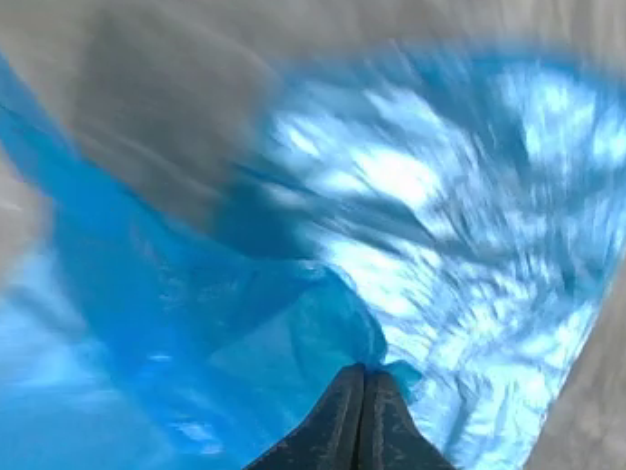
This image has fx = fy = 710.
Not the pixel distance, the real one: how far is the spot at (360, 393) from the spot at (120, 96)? About 9.9 centimeters
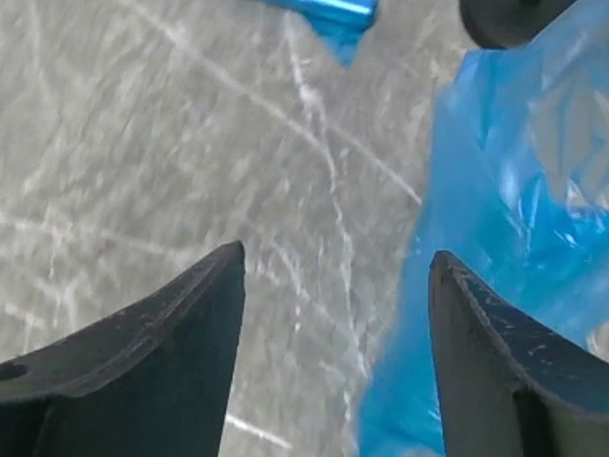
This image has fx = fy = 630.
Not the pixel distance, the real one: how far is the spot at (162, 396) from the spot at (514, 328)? About 5.3 centimeters
